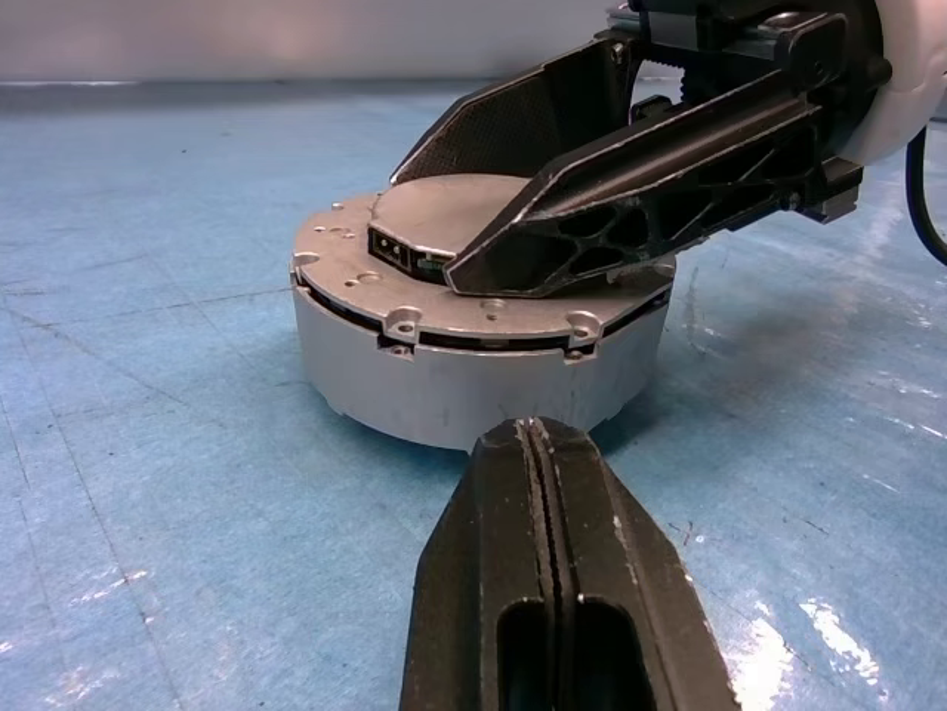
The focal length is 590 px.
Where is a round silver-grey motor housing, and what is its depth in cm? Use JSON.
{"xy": [425, 363], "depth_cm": 11.7}
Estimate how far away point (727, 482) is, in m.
0.143
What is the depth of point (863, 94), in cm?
12.1
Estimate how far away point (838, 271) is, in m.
0.271
